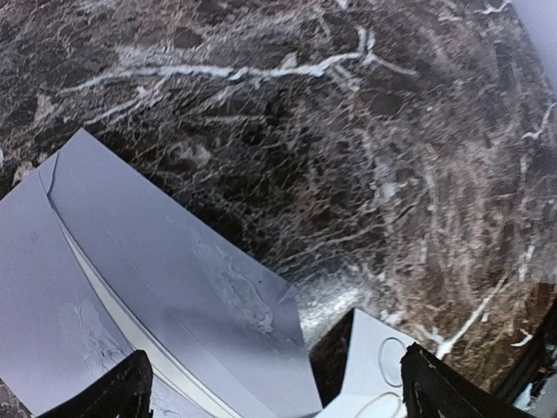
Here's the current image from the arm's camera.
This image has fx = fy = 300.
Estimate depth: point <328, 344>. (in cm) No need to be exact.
Looks like 16 cm.
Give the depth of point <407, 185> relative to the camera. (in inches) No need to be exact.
It's 7 in away.
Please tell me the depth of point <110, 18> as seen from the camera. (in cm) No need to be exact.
Approximately 13 cm.
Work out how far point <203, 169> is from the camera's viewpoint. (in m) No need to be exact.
That's 0.14 m.
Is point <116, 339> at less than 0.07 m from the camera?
No
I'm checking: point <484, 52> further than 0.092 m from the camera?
Yes
